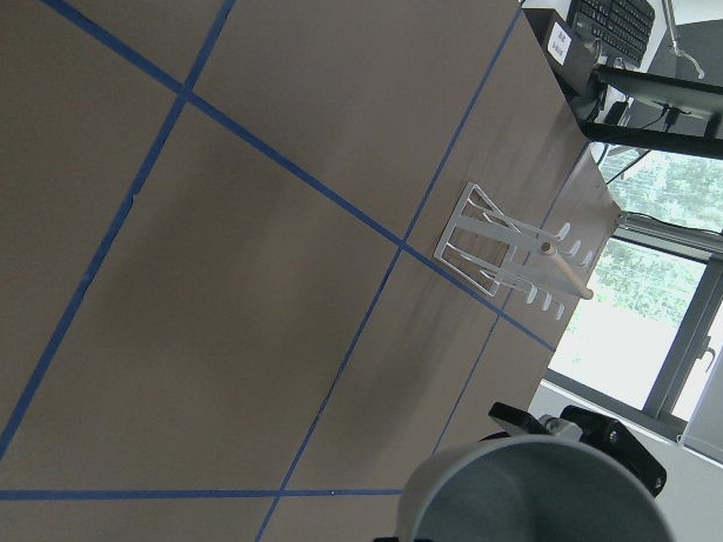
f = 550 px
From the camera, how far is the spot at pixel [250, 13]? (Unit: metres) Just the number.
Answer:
0.512
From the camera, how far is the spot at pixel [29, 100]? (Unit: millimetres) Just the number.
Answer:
408
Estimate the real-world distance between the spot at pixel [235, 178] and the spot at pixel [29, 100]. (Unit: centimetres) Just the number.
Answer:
19.4
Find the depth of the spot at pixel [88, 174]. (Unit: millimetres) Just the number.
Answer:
454
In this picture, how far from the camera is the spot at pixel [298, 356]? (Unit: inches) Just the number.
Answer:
28.0
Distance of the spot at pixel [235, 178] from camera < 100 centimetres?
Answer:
yes
